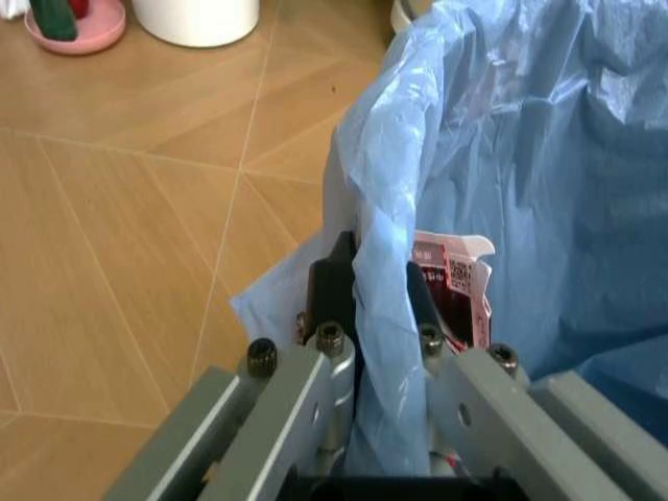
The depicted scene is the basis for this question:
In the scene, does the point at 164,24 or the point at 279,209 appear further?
the point at 164,24

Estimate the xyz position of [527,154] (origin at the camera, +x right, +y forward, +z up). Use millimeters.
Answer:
(97, 168, 37)

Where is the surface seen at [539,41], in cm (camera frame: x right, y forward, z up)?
(8.9, 14.6, 6.9)

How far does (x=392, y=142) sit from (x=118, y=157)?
0.733m

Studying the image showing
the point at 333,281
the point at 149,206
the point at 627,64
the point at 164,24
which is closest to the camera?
the point at 333,281

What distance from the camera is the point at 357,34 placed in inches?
41.23

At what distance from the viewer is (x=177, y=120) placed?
29.28 inches

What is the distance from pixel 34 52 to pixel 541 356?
107.8 cm

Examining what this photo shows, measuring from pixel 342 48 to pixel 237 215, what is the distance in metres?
0.573

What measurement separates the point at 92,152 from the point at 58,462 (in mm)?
444

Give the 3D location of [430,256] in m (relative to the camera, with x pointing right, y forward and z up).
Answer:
(0.048, 0.167, -0.001)

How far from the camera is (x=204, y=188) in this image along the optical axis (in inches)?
26.13

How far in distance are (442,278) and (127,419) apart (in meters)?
0.467

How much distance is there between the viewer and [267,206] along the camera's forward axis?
666 millimetres

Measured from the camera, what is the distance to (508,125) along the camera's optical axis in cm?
16.4

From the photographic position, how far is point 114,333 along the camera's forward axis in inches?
19.83

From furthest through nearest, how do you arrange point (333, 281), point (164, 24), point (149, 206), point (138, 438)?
point (164, 24) > point (149, 206) > point (138, 438) > point (333, 281)

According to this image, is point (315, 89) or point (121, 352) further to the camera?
point (315, 89)

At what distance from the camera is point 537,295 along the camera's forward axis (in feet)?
0.637

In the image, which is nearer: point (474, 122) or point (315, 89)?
point (474, 122)

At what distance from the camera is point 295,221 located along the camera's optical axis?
25.90 inches

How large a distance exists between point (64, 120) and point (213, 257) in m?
0.420

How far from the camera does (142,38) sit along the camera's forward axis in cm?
87.0
